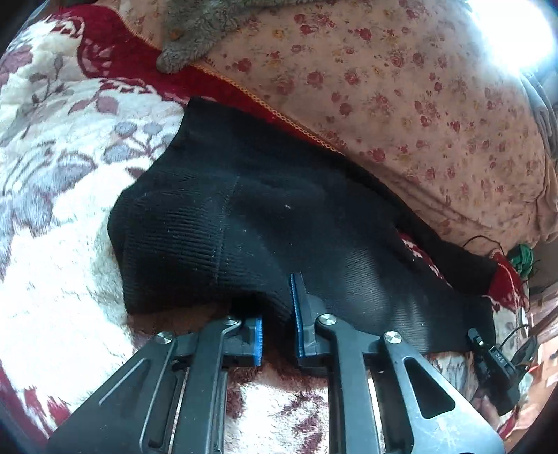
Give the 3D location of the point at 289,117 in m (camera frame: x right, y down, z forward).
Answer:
(0.021, -0.175, 0.305)

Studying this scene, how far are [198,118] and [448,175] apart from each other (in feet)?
1.428

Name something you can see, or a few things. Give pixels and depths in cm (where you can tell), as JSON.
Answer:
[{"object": "pink flowered quilt", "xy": [419, 105], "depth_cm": 27.7}, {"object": "fleecy floral blanket", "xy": [52, 210]}, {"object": "black pants", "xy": [279, 217], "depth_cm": 14.4}]

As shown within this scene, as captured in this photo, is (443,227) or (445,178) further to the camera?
(443,227)

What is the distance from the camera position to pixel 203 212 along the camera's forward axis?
9.6cm

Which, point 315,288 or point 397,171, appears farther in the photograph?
point 397,171

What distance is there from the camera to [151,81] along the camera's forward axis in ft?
0.748

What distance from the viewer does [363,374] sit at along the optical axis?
49 mm

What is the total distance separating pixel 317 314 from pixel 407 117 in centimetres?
36.9

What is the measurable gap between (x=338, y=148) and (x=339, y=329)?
0.308m

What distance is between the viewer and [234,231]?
9.9 centimetres

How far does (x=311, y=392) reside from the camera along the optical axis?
0.109 m

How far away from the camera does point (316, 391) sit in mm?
110

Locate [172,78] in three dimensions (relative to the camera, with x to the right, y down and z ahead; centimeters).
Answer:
(-16.2, -23.3, 24.5)

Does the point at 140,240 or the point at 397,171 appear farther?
the point at 397,171

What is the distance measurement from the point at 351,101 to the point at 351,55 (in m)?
0.089

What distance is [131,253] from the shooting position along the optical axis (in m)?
0.083

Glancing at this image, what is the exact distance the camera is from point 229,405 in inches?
3.41
